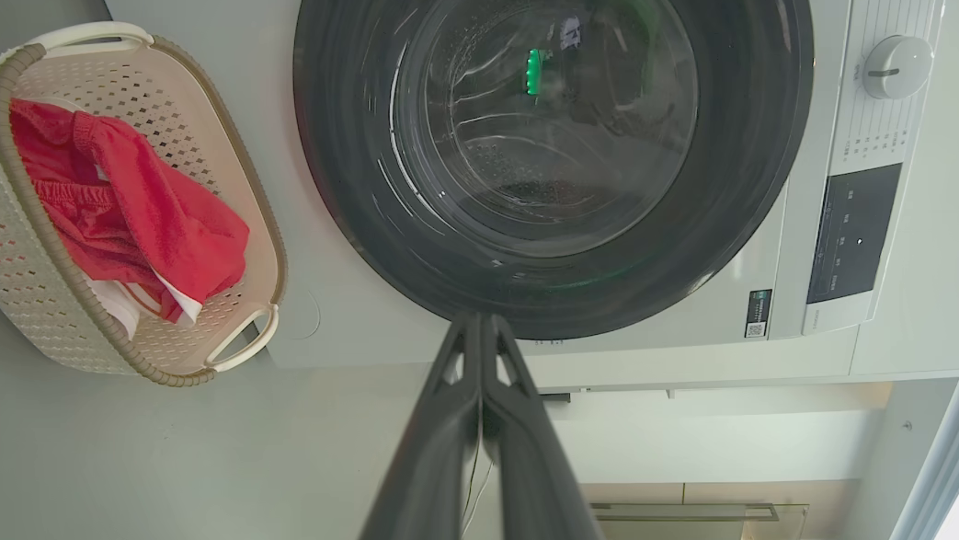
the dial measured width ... 6 cm
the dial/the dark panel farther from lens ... the dark panel
